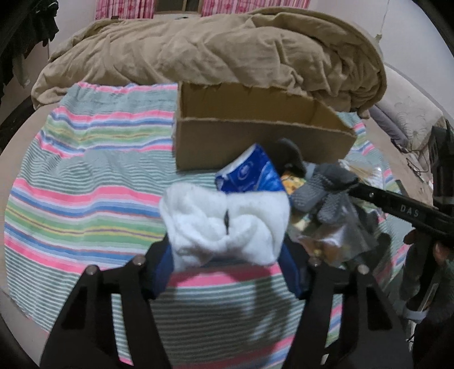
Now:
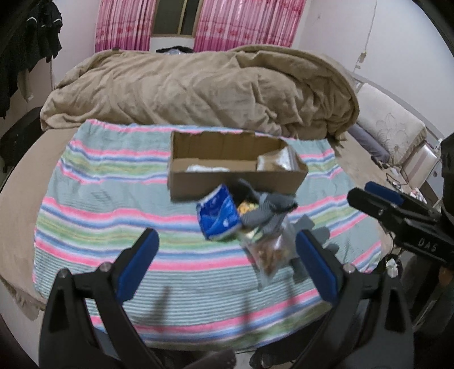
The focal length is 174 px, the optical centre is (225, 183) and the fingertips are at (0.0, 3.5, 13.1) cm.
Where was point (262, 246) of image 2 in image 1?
[317, 242]
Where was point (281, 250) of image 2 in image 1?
[343, 248]
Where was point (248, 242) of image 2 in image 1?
[298, 235]
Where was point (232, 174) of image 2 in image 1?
[273, 130]
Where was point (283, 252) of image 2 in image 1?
[345, 249]
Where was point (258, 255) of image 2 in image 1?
[315, 256]
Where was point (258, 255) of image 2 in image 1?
[314, 256]
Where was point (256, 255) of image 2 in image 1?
[313, 255]
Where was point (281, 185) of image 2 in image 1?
[327, 154]
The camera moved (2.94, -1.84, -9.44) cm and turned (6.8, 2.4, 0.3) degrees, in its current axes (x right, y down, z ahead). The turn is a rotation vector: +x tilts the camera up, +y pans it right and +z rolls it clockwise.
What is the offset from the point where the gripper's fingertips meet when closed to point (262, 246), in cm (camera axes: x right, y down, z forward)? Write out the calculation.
Match in image 1: (317, 242)
Lens distortion: too large to triangulate
Depth by eye ≈ 22.7 cm
Right of the camera ≈ 5.1 cm
Down from the camera ≈ 8.7 cm
From the fingertips = (right, down, depth) - fingertips = (5.1, 8.7, 22.7) - (0.0, 3.5, 13.1) = (5.1, 5.2, 9.6) cm
Between the fingers? no
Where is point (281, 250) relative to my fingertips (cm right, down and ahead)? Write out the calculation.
Match in image 1: (343, 248)
Lens distortion: too large to triangulate
Depth by eye ≈ 22.2 cm
Right of the camera ≈ 7.8 cm
Down from the camera ≈ 9.4 cm
From the fingertips = (right, down, depth) - fingertips = (7.8, 9.4, 22.2) - (0.0, 3.5, 13.1) = (7.8, 5.9, 9.1) cm
Between the fingers? no
